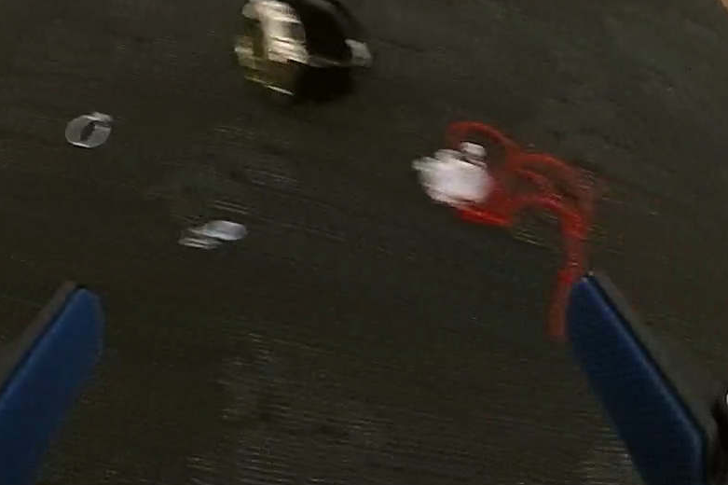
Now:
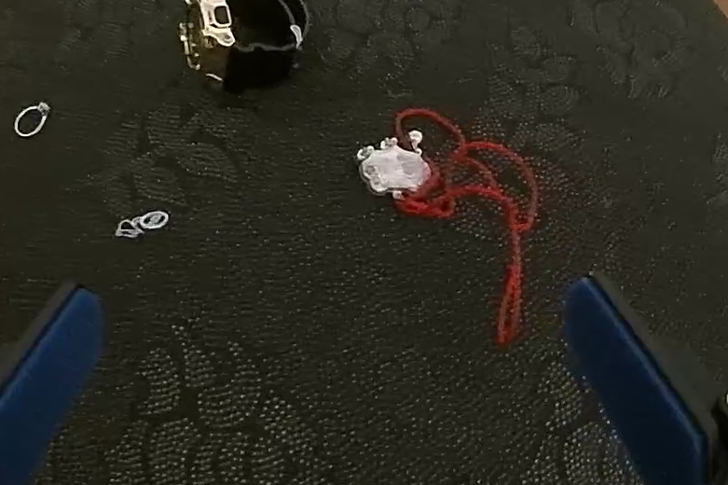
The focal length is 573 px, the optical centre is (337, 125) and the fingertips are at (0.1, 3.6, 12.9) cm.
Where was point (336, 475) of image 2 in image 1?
[408, 471]
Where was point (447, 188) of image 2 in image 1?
[505, 198]
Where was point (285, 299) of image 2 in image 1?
[354, 306]
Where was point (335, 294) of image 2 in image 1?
[401, 300]
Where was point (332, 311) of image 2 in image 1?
[399, 316]
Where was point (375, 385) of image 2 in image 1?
[444, 386]
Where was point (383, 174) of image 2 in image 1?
[443, 184]
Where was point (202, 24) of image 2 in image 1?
[266, 38]
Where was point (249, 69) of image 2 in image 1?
[313, 83]
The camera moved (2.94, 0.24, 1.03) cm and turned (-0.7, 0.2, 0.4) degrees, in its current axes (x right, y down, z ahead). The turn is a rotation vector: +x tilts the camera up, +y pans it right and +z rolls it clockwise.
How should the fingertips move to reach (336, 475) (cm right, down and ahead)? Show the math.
Match in image 1: (408, 471)
Lens distortion: too large to triangulate
Depth: about 18.9 cm
Right of the camera: about 0.0 cm
Down from the camera: about 13.3 cm
Offset = (right, down, depth) - fingertips = (0.0, 13.3, 18.9) - (0.1, 3.6, 12.9) = (-0.1, 9.7, 6.0) cm
If I closed now, would that point be between the fingertips? no
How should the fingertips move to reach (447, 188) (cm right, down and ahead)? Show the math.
Match in image 1: (505, 198)
Lens distortion: small
Corrected for the turn = (505, 198) rotated by (0.7, -0.2, -0.4) degrees = (503, 190)
Disparity in x = 503 - 447 = 56 px
Pixels from centre = 503 - 337 = 166 px
Depth = (focal length * move right - pixels from centre * move ahead) / disparity = (573 * 2.94 - 166 * 1.03) / 56 = (1684.62 - 170.98) / 56 = 1513.64 / 56 = 27.0 cm
Right of the camera = (x - centre x) * depth / focal length = (447 - 337) * 27.0 / 573 = 5.2 cm
Down from the camera = (y - centre y) * depth / focal length = (188 - 125) * 27.0 / 573 = 3.0 cm
Offset = (right, down, depth) - fingertips = (5.2, 3.0, 27.0) - (0.1, 3.6, 12.9) = (5.1, -0.6, 14.1) cm
If I closed now, would that point be between the fingertips? no
